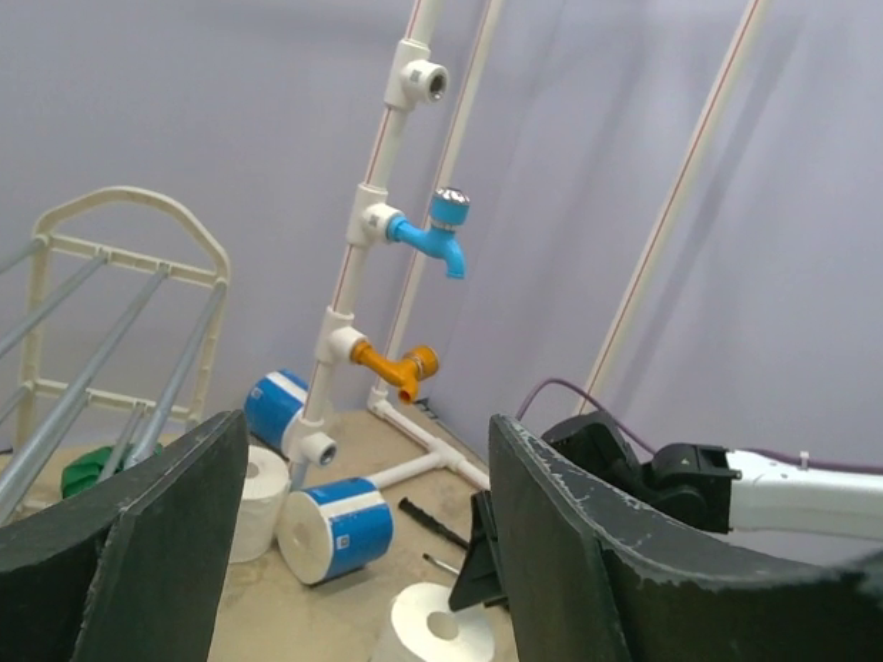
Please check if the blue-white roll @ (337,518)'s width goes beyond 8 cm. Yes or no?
Yes.
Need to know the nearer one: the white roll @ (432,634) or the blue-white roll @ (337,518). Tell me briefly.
The white roll is closer.
